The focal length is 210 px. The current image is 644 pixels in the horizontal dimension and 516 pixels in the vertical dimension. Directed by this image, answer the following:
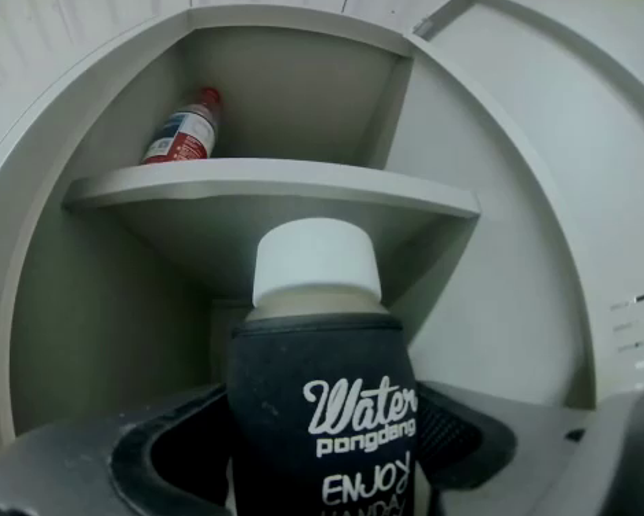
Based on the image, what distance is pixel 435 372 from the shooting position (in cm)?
16.7

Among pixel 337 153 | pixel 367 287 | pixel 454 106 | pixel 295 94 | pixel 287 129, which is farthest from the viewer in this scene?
pixel 337 153

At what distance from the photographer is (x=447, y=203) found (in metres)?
0.134

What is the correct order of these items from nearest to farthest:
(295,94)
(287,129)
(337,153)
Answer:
1. (295,94)
2. (287,129)
3. (337,153)

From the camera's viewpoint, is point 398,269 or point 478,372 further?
point 398,269

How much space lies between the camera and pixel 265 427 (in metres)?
0.070

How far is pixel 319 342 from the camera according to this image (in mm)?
81

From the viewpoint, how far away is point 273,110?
0.260 meters

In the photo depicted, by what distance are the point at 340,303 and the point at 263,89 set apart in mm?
292

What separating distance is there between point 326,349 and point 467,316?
0.435 ft

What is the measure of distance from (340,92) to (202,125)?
18.1cm

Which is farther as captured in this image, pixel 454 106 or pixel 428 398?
pixel 454 106

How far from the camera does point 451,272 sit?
0.165 m

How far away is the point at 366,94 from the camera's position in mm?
245

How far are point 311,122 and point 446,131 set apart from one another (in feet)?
0.635

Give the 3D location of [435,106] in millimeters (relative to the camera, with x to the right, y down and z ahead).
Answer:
(114, -156, 174)

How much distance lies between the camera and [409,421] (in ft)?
0.253

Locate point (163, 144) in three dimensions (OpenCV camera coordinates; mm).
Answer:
(-143, -107, 152)

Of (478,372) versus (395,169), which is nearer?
(478,372)

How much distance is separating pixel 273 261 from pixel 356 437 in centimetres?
9.1

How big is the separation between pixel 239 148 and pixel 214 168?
0.258 metres

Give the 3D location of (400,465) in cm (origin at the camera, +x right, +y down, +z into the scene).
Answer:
(3.8, 9.6, 6.6)

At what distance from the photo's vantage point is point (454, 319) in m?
0.157
